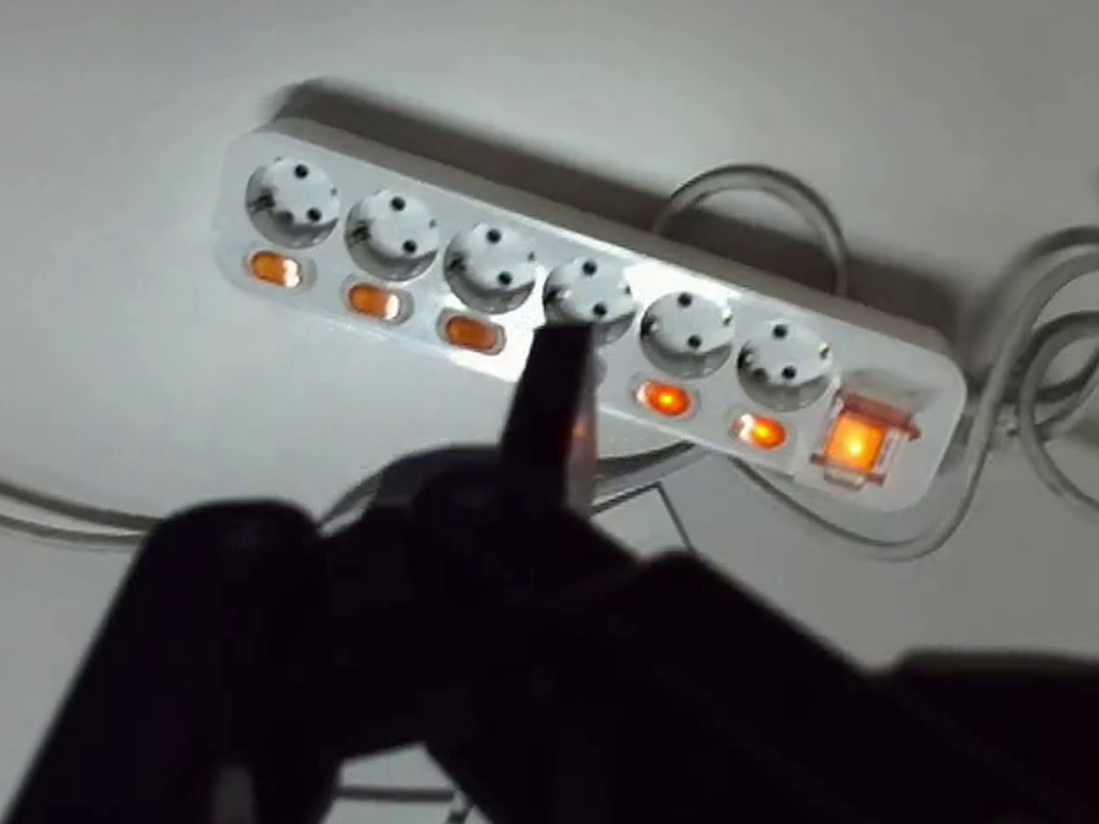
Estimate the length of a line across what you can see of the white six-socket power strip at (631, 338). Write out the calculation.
True size: about 31.3 cm
Opposite edges: (216, 199), (947, 444)
Apparent size = sqrt((947 - 216)^2 + (444 - 199)^2) = 771 px
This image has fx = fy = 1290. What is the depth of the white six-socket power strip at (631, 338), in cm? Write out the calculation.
Distance from the camera = focal length * true size / apparent size = 1290 * 31.3 / 771 = 52.4 cm
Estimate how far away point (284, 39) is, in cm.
54.4
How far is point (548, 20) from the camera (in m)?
0.541
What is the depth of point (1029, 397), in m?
0.572
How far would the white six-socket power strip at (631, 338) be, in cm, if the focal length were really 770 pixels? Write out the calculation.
Distance from the camera = focal length * true size / apparent size = 770 * 31.3 / 771 = 31.3 cm
